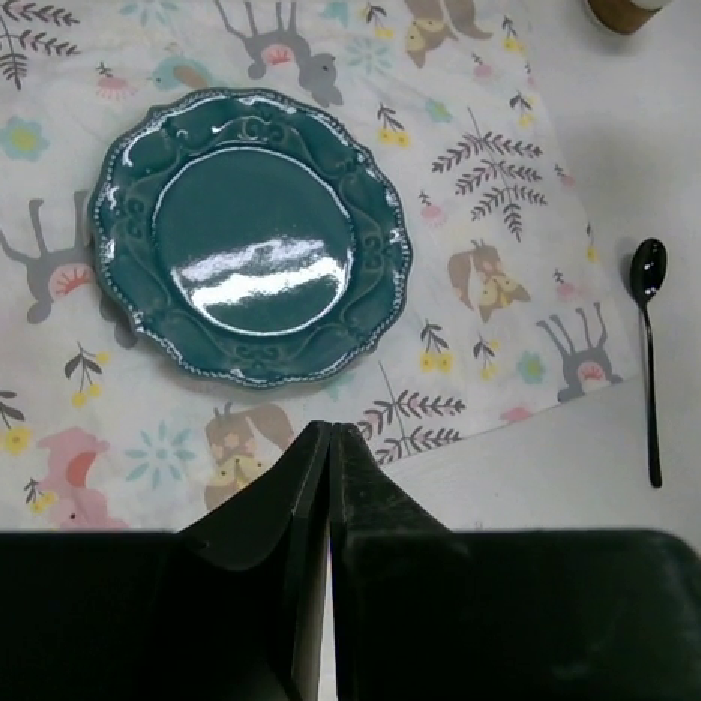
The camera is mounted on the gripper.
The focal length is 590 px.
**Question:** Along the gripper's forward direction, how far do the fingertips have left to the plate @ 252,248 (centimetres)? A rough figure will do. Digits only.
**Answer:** 22

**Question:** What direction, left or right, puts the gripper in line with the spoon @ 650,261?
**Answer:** right

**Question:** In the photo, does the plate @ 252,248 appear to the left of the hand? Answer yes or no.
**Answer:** yes

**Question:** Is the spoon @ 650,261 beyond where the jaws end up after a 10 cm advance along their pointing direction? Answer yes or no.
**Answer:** yes

